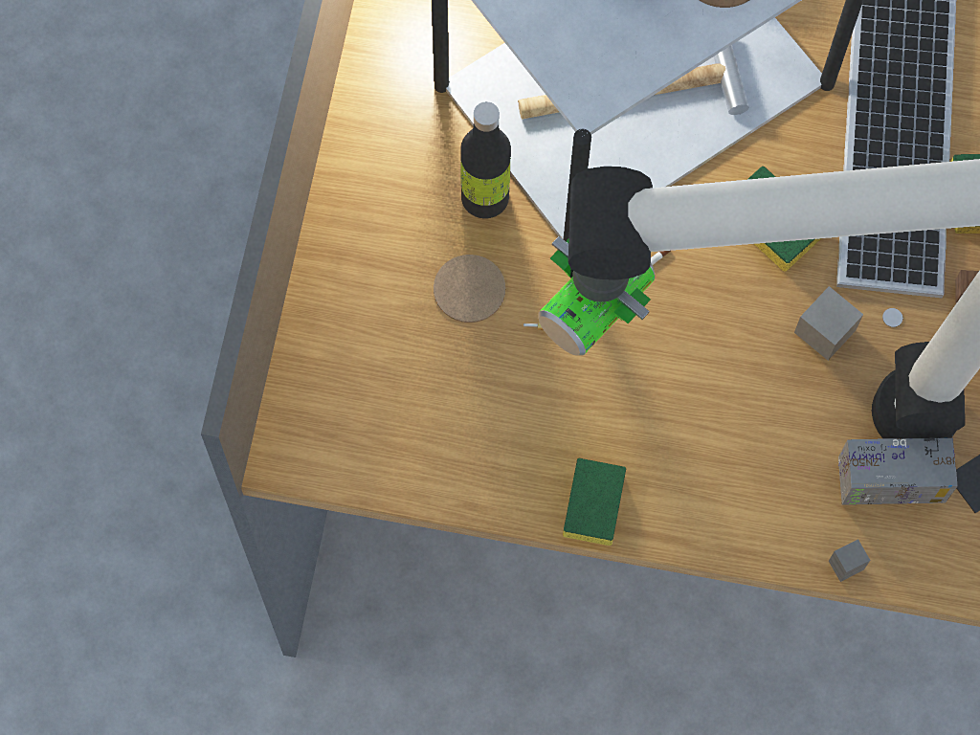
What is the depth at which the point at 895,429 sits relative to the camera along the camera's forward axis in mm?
2585

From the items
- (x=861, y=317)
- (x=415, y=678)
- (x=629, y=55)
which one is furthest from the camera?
(x=415, y=678)

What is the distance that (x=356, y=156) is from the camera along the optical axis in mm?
2739

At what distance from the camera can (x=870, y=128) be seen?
2740mm

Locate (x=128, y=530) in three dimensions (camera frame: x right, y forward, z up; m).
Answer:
(-0.578, 3.491, -0.261)

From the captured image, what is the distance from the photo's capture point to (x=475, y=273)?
268.2 centimetres

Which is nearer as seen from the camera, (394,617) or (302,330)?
(302,330)

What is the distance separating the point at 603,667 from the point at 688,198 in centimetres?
147.7

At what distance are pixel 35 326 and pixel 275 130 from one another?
4.047ft

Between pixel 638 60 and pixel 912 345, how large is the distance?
0.463 meters

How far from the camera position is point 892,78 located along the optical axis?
276.4 centimetres

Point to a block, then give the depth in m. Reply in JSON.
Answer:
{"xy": [849, 560], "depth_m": 2.520}

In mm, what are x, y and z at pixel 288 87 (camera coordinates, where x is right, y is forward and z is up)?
(-233, 2520, 323)

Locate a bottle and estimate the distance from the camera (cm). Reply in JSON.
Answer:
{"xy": [485, 165], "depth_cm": 257.4}

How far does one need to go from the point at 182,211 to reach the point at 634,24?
141.8 cm

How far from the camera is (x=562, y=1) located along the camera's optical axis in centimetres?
245.2

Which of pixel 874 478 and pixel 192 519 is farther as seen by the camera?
pixel 192 519

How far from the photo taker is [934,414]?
8.194 ft

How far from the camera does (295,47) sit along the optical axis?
253.8cm
